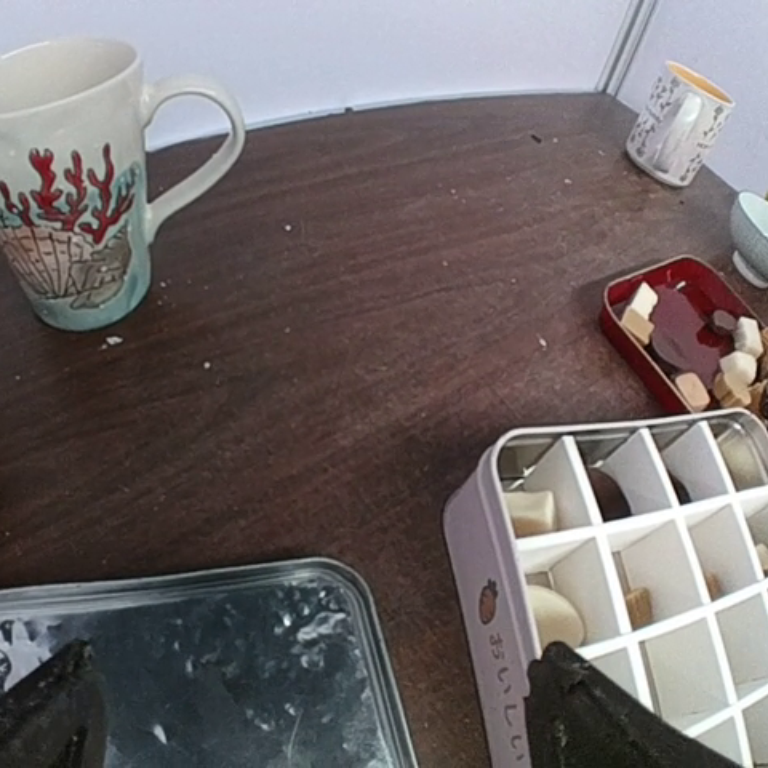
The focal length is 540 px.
- If a crop mistakenly cut the mug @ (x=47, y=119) out of the photo, which half was kept, left or right?
- right
- To separate the mug from the gripper, is it good advice to move the mug toward the camera image's right?
- no
